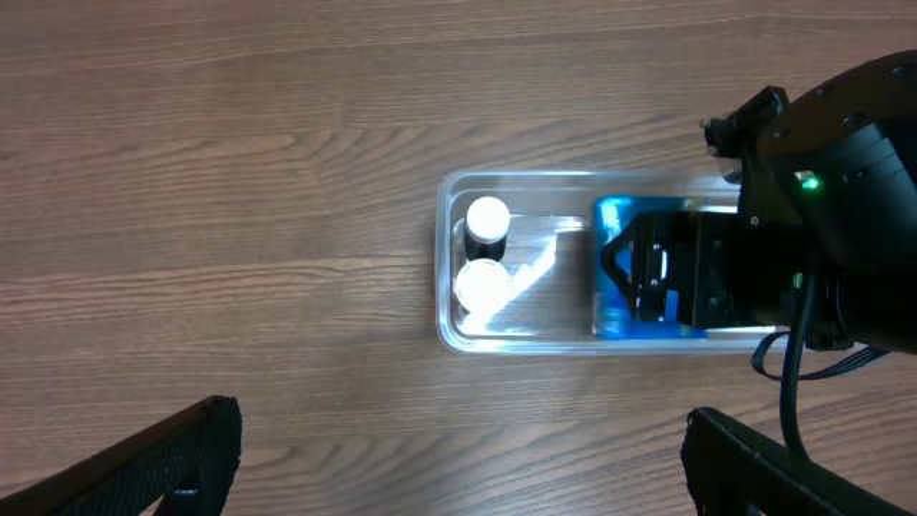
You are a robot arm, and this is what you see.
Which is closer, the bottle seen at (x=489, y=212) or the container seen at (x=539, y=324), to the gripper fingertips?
the bottle

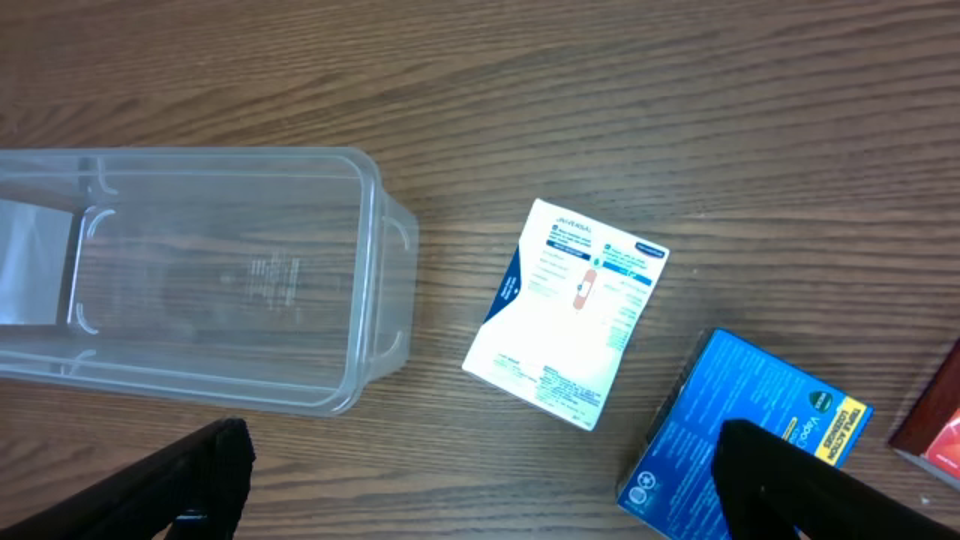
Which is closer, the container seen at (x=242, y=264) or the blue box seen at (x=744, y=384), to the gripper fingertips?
the blue box

